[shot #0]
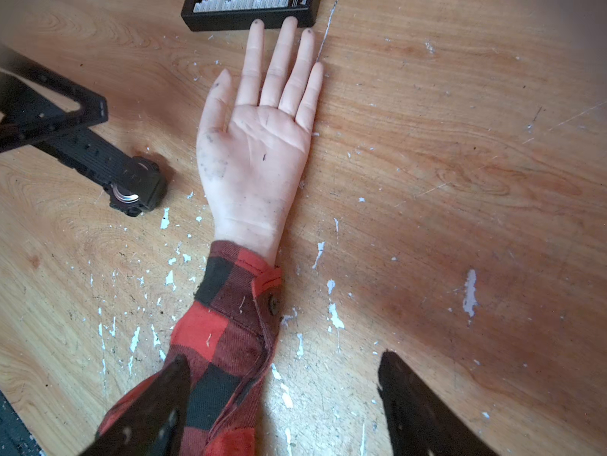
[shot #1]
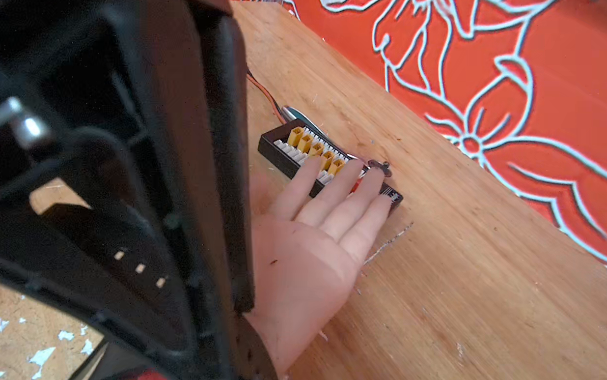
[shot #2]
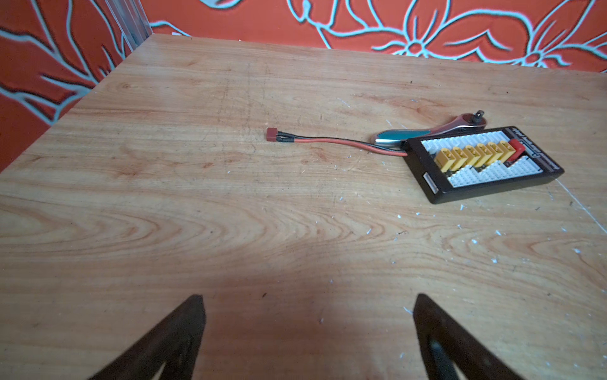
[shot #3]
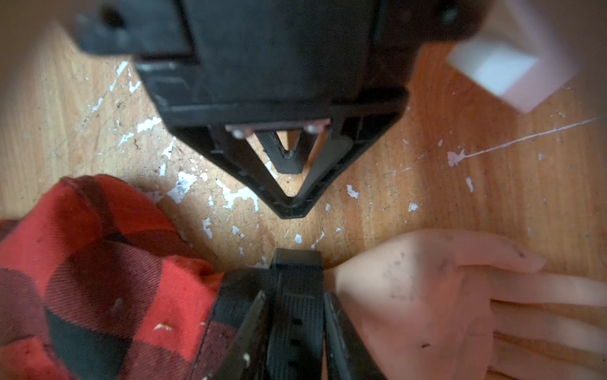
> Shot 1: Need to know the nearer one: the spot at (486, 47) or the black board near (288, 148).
The black board near (288, 148) is the nearer one.
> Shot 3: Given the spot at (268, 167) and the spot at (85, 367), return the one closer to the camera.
The spot at (85, 367) is closer to the camera.
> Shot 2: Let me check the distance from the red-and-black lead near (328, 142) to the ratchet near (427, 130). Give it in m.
Close to 0.119 m.
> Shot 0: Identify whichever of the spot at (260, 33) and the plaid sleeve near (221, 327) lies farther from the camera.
The spot at (260, 33), by depth.
